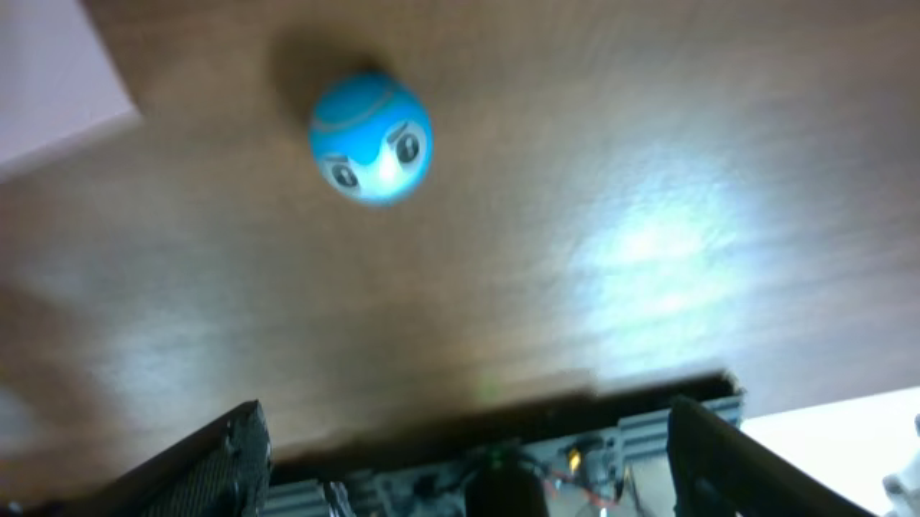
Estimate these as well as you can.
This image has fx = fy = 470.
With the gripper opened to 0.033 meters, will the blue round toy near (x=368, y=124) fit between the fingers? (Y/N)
N
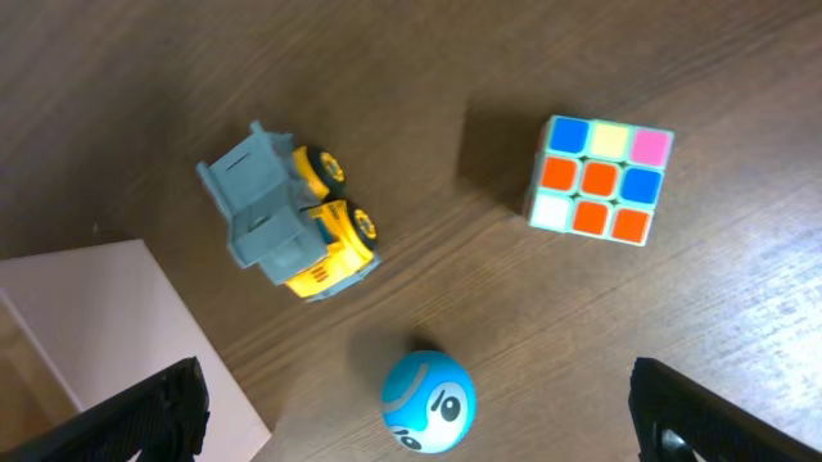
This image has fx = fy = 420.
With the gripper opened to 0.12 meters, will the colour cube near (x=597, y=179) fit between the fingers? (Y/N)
Y
